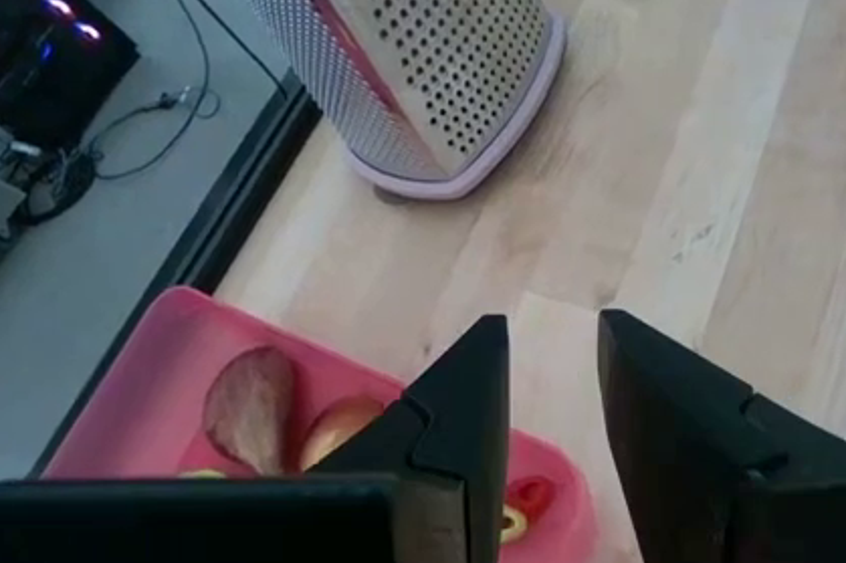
> Estimate the sideways and vertical offset of the red tray at (138, 406) from the gripper's line of sight.
1: 0.215 m to the left, then 0.178 m up 2: 0.215 m to the right, then 0.178 m up 3: 0.215 m to the right, then 0.178 m down 4: 0.215 m to the left, then 0.178 m down
4
> In the approach direction, what's the distance between the fingertips and the red tray at (138, 406)?
1: 0.347 m 2: 0.224 m
2
